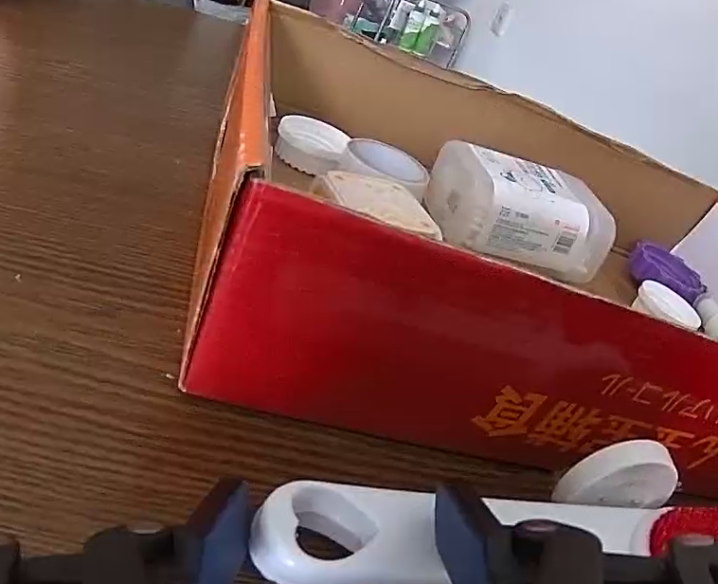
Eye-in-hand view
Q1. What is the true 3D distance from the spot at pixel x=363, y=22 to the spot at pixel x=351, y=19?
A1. approx. 14.1 centimeters

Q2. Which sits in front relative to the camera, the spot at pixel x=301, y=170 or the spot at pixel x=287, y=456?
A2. the spot at pixel x=287, y=456

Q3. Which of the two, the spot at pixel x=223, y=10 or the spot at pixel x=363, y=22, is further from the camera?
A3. the spot at pixel x=223, y=10

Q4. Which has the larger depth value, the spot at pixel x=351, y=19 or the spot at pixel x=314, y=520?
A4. the spot at pixel x=351, y=19

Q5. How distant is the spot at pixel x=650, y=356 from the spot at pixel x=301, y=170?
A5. approx. 19.2 centimeters

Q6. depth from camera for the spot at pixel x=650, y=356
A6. approx. 19.7 centimeters

